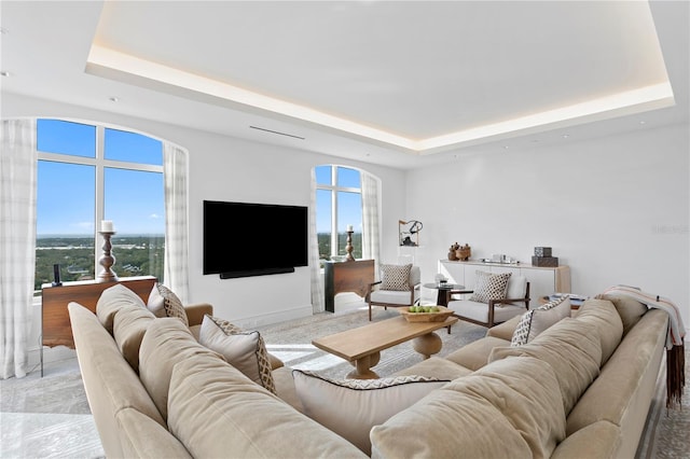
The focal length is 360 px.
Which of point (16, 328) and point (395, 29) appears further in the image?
point (16, 328)

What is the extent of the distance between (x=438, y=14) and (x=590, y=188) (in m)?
3.90

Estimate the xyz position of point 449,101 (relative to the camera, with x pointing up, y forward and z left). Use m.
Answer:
(1.48, 4.16, -1.20)

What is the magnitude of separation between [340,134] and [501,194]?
299cm

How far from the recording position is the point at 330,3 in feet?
7.76

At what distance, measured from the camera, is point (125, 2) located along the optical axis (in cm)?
235

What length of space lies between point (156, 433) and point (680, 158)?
232 inches

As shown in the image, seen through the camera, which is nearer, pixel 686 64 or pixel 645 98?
pixel 686 64

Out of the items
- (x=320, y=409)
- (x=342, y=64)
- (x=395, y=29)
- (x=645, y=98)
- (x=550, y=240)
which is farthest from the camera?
(x=550, y=240)

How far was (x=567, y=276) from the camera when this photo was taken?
16.9ft

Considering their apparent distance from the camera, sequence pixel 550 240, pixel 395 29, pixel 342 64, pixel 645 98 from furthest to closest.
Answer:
1. pixel 550 240
2. pixel 645 98
3. pixel 342 64
4. pixel 395 29

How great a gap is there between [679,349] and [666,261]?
266cm

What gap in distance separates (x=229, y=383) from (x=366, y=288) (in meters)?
5.25

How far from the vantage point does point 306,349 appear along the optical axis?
400 centimetres

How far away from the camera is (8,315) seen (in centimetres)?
337

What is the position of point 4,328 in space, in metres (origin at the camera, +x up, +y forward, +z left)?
(-0.92, 3.37, 3.18)

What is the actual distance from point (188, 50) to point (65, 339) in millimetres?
2861

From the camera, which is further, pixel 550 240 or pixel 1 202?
pixel 550 240

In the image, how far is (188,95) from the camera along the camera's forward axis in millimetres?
3422

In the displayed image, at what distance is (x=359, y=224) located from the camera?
6887mm

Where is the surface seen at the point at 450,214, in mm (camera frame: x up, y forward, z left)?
(269, 6641, -1940)

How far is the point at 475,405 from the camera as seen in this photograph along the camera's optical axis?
2.85 feet

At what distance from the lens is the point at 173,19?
2.54 m
